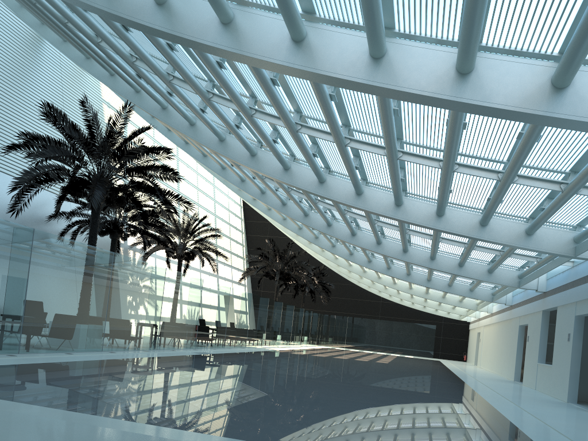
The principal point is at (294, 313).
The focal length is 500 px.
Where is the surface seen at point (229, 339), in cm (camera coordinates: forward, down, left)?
(2200, 112, 281)

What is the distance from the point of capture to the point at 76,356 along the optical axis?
11469 millimetres

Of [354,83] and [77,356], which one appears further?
[77,356]

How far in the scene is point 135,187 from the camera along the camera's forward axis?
45.6 ft

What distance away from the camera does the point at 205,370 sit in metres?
11.6

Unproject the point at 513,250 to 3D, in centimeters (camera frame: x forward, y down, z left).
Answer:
(1264, -159, -553)

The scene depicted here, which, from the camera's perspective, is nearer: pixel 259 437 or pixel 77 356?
pixel 259 437

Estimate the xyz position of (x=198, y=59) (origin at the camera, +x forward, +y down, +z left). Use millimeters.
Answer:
(8694, -4415, 1660)

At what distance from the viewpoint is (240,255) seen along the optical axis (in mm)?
43221

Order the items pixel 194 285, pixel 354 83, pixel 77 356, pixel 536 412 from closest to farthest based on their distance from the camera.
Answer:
pixel 354 83 → pixel 536 412 → pixel 77 356 → pixel 194 285

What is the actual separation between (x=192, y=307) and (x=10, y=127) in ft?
32.3

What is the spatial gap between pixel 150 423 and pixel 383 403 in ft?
16.1

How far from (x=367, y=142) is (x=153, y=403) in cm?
565

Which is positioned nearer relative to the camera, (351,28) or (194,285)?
(351,28)

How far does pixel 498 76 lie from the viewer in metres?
5.22

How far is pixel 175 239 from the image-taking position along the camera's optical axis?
31371 mm

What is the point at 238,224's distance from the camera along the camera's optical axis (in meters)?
43.5

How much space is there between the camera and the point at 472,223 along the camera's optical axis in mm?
11091

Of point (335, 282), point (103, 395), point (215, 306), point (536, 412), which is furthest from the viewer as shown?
point (335, 282)

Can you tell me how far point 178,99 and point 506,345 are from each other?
17.6 meters

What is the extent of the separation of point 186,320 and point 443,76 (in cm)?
1379

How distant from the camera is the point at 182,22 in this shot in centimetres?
616

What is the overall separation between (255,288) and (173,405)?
126 feet
